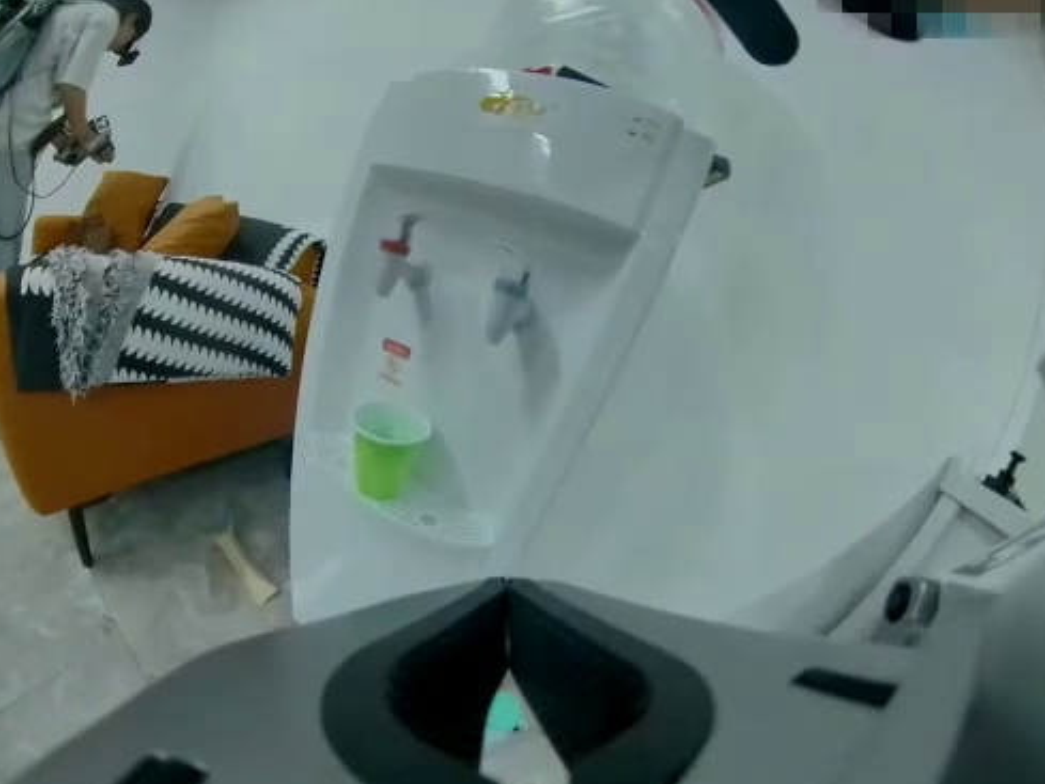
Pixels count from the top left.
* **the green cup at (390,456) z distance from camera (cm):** 25.8
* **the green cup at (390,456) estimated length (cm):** 9.0
